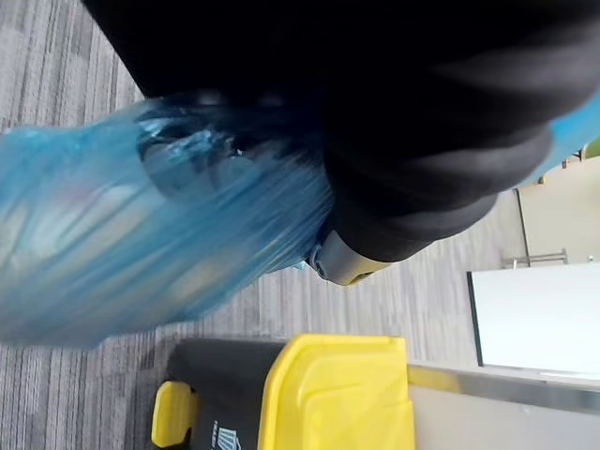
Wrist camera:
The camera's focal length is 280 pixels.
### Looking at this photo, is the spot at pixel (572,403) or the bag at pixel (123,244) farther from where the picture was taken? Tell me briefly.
The spot at pixel (572,403) is deeper.

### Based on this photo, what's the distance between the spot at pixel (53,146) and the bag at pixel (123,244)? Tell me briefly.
About 3.0 cm apart.

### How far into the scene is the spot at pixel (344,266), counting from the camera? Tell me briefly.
Approximately 10.9 cm.

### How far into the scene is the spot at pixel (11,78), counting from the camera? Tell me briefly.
51.4 cm or so.

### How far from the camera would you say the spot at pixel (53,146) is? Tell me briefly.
Depth: 7.4 cm.

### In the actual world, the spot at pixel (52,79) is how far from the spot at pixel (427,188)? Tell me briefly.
That's roughly 78.4 cm.

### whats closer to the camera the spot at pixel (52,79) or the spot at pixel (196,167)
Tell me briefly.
The spot at pixel (196,167), it seems.

